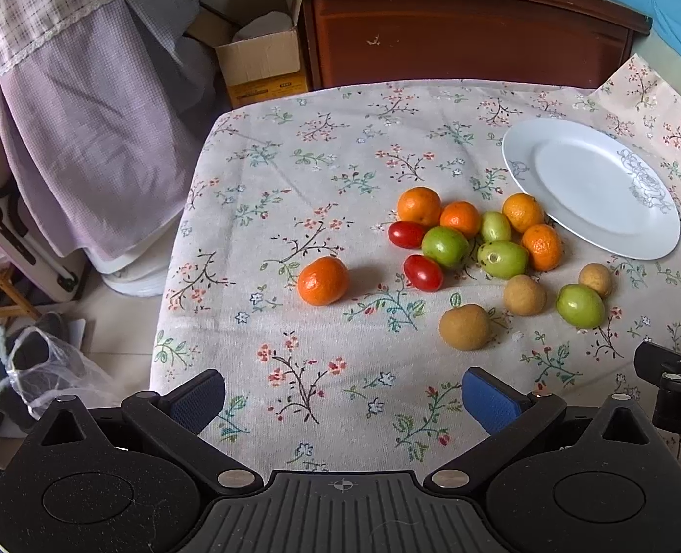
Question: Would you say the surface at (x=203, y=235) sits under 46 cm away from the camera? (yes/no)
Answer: Yes

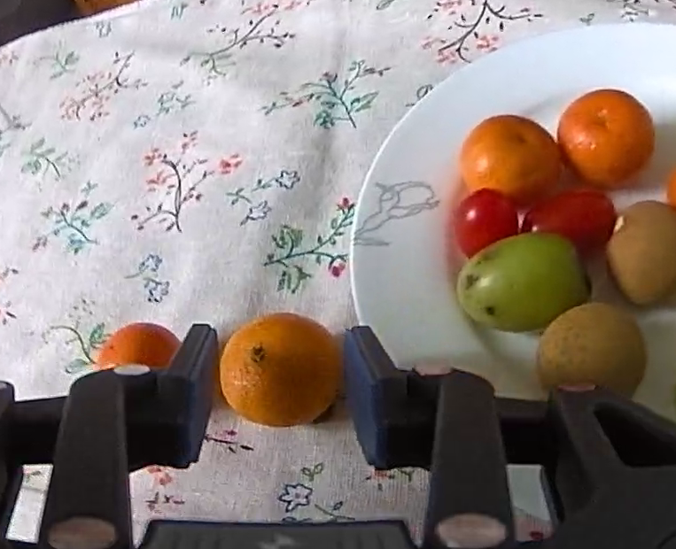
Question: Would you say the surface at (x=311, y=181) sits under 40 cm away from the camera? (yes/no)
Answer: Yes

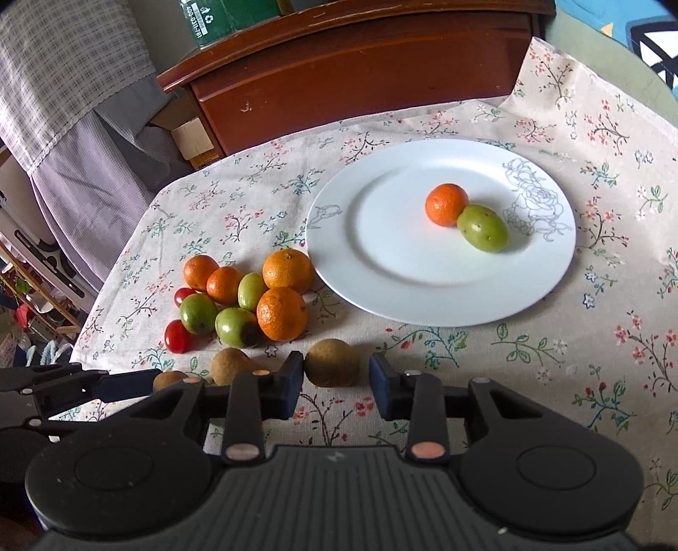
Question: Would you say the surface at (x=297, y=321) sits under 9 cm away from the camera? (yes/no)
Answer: No

